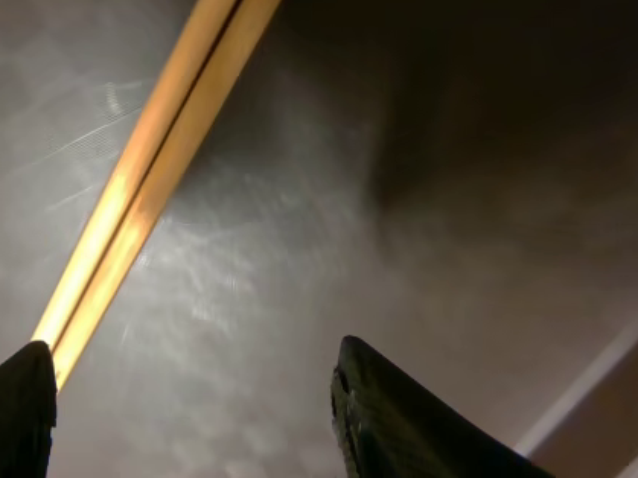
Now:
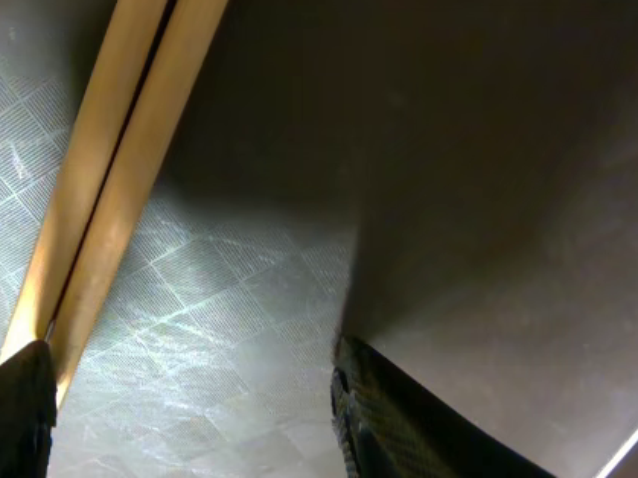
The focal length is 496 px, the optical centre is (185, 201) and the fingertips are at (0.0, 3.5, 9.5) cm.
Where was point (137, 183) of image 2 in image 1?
[198, 124]
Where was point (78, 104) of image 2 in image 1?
[167, 57]
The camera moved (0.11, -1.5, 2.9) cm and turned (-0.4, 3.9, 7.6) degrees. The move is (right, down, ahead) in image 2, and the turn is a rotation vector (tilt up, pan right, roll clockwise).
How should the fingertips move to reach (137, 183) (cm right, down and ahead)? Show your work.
Same point in image 1: (198, 124)
Lens distortion: small
Corrected for the turn = (198, 124) rotated by (0.4, -3.9, -7.6) degrees = (154, 122)
Shift in y = 122 - 183 = -61 px
Pixels from centre = 122 - 201 = -79 px
Depth = (focal length * move down - pixels from centre * move ahead) / shift = (496 * (-1.5) - (-79) * 2.9) / (-61) = (-744 - (-229.1)) / (-61) = -514.9 / (-61) = 8.4 cm
Right of the camera = (x - centre x) * depth / focal length = (137 - 185) * 8.4 / 496 = -0.8 cm
Down from the camera = (y - centre y) * depth / focal length = (183 - 201) * 8.4 / 496 = -0.3 cm
From the fingertips = (right, down, depth) - fingertips = (-0.8, -0.3, 8.4) - (0.0, 3.5, 9.5) = (-0.8, -3.8, -1.1) cm
Would the fingertips close on that exact spot? no
